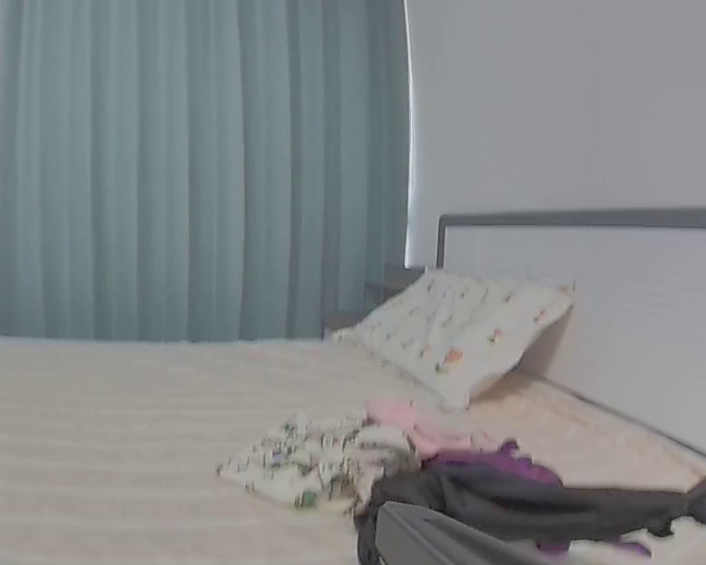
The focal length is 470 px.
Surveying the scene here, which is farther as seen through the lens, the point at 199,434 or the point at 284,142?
the point at 284,142

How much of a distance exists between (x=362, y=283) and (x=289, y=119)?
765mm

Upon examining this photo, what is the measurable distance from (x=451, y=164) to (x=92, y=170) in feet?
4.510

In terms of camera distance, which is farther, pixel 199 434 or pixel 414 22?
pixel 414 22

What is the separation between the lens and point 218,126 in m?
1.774

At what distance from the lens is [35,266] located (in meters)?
1.552

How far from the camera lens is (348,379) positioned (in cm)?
126.1

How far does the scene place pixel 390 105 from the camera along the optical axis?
6.668 ft

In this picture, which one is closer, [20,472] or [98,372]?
[20,472]

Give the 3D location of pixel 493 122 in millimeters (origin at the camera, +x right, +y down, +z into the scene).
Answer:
(472, -500, 1539)

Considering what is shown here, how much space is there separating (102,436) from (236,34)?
1670mm

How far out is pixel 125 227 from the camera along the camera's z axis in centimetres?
167.6

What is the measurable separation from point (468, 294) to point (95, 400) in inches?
41.91

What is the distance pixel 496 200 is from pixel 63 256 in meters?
1.591

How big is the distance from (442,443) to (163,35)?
1.776 metres

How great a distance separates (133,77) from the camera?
1624 millimetres

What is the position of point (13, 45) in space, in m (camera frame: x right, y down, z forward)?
(-1.284, -1.009, 1.417)

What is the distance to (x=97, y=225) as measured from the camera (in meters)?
1.633

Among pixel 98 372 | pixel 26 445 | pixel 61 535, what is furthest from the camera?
pixel 98 372

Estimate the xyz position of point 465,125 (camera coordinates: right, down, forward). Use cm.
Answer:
(41.5, -53.8, 168.0)

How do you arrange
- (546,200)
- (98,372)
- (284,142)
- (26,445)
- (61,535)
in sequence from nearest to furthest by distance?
(61,535), (26,445), (98,372), (546,200), (284,142)

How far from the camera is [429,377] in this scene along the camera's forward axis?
119.9cm

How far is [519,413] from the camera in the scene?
3.615 ft
